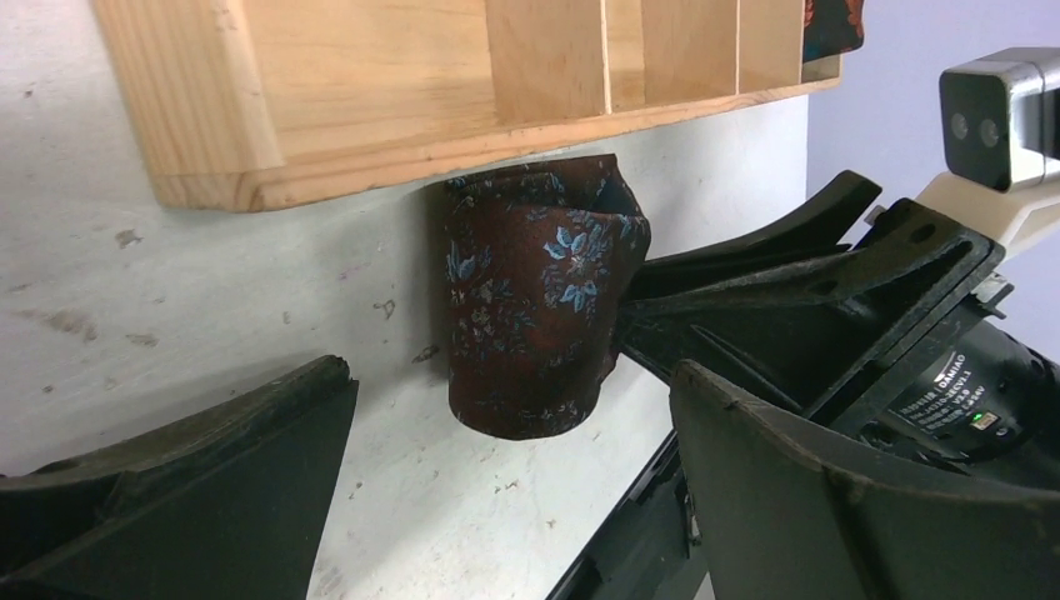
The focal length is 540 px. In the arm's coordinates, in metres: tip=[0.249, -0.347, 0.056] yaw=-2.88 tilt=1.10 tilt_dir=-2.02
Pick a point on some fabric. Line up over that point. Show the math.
Fabric: pixel (546, 224)
Spot straight below the gripper: (466, 359)
Error right in the picture ≈ 0.010 m
Error up in the picture ≈ 0.040 m
Picture right, in the arm's axes = (cos(yaw), sin(yaw)) = (cos(-2.88), sin(-2.88)) = (-0.966, -0.259)
Picture up, in the arm's axes = (-sin(yaw), cos(yaw)) = (0.259, -0.966)
Move = error right × picture right + error up × picture up = 0.010 × (-0.966, -0.259) + 0.040 × (0.259, -0.966) = (0.001, -0.041) m
Target = tip + move = (0.249, -0.347) + (0.001, -0.041) = (0.250, -0.388) m
Distance to move = √(0.001² + (-0.041)²) = 0.041 m
Already lined up (within 0.02 m)? 0.041 ≥ 0.02, so no
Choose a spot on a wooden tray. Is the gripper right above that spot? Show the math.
Wooden tray: pixel (306, 100)
Spot straight below the gripper: (466, 359)
Error right in the picture ≈ -0.033 m
Error up in the picture ≈ 0.071 m
Picture right, in the arm's axes = (cos(yaw), sin(yaw)) = (cos(-2.88), sin(-2.88)) = (-0.966, -0.259)
Picture up, in the arm's axes = (-sin(yaw), cos(yaw)) = (0.259, -0.966)
Move = error right × picture right + error up × picture up = -0.033 × (-0.966, -0.259) + 0.071 × (0.259, -0.966) = (0.050, -0.060) m
Target = tip + move = (0.249, -0.347) + (0.050, -0.060) = (0.299, -0.407) m
Distance to move = √(0.050² + (-0.060)²) = 0.078 m
Lined up (within 0.02 m)? 0.078 ≥ 0.02, so no
